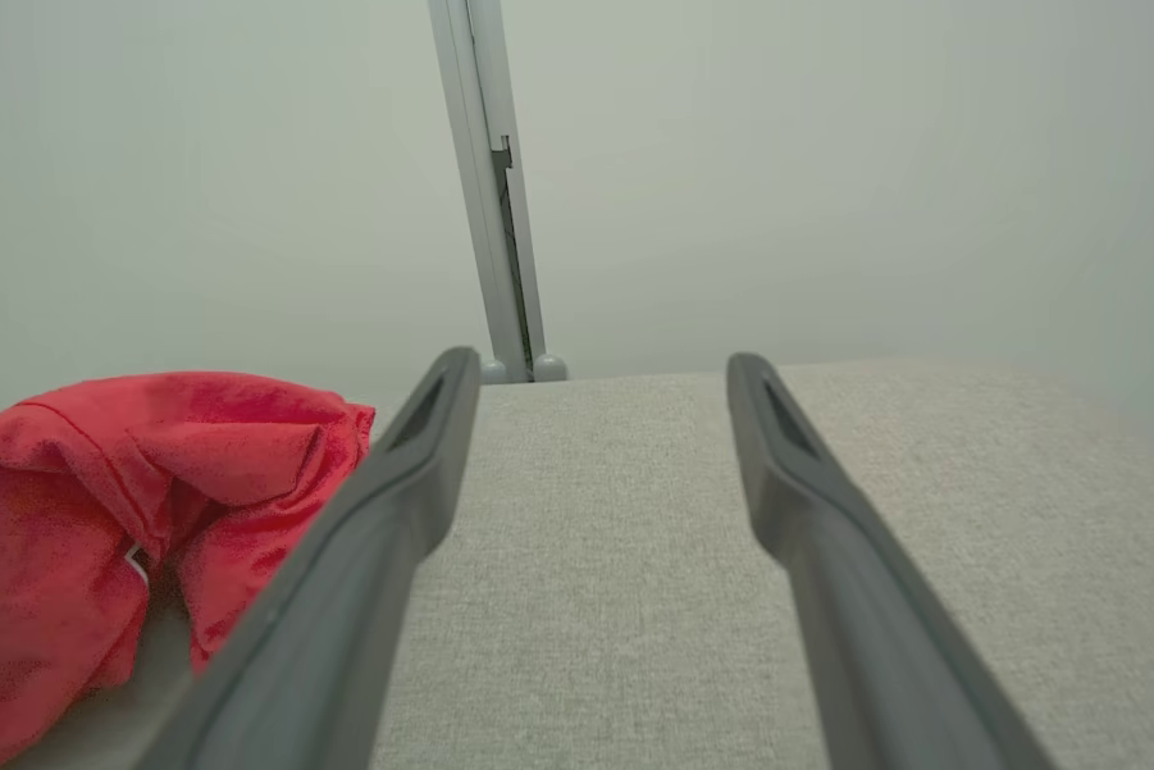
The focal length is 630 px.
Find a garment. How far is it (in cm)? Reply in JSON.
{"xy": [213, 441], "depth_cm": 23.9}
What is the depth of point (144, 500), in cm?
23.0
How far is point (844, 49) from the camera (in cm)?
59.8
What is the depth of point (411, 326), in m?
0.73
